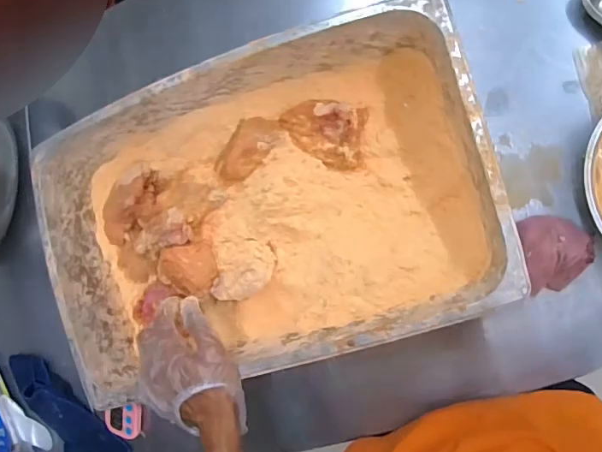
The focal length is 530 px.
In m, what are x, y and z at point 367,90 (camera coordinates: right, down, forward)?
(0.077, -0.165, 0.630)

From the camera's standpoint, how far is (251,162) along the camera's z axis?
0.64 metres

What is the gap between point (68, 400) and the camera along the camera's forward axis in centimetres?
73.7

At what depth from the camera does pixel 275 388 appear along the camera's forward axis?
693 millimetres

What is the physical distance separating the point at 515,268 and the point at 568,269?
0.15m

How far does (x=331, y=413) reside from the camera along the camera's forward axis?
67.9cm

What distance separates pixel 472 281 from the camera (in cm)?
53.3

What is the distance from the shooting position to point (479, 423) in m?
0.53

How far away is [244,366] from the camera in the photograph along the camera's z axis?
54.1 cm

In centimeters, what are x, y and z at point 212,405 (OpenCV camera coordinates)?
(-9.7, 17.6, 50.9)

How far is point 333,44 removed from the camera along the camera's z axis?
548 millimetres

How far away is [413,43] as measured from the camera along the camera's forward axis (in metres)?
0.56

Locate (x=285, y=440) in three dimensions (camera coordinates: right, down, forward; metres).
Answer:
(-0.033, 0.294, 0.694)
